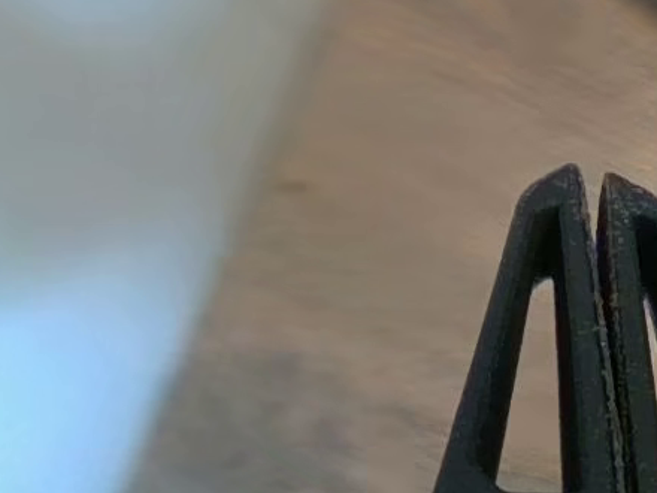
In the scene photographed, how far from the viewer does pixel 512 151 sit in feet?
2.776

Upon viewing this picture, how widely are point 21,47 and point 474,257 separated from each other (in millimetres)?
431

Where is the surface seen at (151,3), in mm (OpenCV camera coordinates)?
(-106, -151, 630)

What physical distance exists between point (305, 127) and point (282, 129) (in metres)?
0.021

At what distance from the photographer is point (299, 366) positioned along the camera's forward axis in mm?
880

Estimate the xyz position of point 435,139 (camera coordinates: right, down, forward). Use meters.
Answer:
(0.098, -0.096, 0.867)

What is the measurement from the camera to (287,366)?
88.3 centimetres

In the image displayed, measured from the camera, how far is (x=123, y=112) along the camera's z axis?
0.652 m

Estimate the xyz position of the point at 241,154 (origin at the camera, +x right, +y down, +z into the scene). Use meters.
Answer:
(-0.069, -0.078, 0.852)

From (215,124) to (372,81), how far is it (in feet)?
0.573

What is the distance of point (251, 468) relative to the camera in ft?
2.906

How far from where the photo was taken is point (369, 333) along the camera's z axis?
33.98 inches

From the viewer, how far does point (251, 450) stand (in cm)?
88.7

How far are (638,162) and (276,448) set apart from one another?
404 millimetres

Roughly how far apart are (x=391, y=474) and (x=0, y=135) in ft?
1.478

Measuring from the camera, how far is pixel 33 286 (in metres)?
0.644

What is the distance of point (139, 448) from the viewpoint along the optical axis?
0.911 metres
